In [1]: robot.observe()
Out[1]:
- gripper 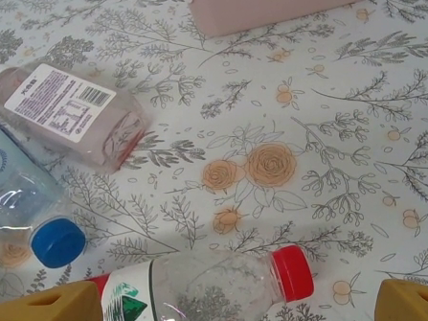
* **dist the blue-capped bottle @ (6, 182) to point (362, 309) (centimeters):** 25.8
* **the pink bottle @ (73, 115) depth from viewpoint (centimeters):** 30.9
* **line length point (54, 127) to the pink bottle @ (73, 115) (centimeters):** 1.8
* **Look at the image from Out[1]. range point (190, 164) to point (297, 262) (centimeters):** 12.9
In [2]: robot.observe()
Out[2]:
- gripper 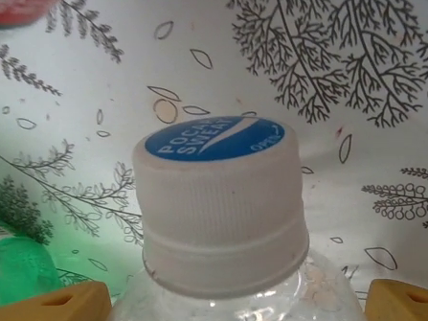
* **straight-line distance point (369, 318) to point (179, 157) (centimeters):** 6.3
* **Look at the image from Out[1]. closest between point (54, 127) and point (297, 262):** point (297, 262)
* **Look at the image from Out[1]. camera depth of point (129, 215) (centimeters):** 30.1
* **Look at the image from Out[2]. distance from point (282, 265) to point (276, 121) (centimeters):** 3.2
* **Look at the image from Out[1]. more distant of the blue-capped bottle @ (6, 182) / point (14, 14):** point (14, 14)
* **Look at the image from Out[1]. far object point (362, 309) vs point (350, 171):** point (350, 171)
